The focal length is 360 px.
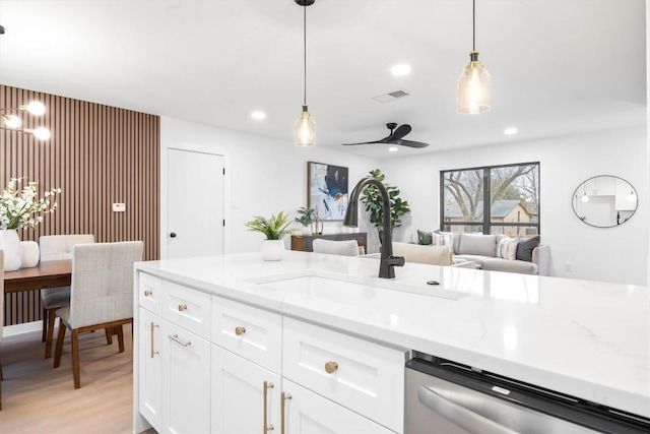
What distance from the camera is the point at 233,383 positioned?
1.31 m

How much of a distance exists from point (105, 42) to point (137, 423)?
2.50 metres

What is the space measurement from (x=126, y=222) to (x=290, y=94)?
2480 millimetres

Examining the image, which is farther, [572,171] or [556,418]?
[572,171]

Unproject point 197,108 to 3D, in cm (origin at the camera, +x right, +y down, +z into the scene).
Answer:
(-149, -127, 423)

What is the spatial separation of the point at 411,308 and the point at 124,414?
6.37 ft

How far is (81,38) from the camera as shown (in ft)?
8.27

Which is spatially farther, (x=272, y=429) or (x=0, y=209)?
(x=0, y=209)

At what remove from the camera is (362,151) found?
7066mm

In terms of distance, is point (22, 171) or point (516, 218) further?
point (516, 218)

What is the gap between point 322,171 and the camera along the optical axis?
662cm

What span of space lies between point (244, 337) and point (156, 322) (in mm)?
763

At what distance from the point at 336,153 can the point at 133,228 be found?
3.84m

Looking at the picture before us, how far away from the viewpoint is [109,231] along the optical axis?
13.7 feet

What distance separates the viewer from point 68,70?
309 cm

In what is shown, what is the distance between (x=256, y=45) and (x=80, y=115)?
8.29 ft

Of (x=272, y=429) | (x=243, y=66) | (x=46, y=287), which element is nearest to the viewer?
(x=272, y=429)

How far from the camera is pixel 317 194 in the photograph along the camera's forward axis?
6.54 meters

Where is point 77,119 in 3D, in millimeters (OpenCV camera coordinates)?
(-2687, -1059, 3943)

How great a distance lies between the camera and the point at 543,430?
0.59 metres

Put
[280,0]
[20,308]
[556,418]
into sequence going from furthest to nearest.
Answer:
[20,308]
[280,0]
[556,418]

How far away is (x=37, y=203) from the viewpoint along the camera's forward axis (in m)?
2.83

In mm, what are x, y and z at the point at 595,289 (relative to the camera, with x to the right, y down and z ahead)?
(952, 254, 1276)
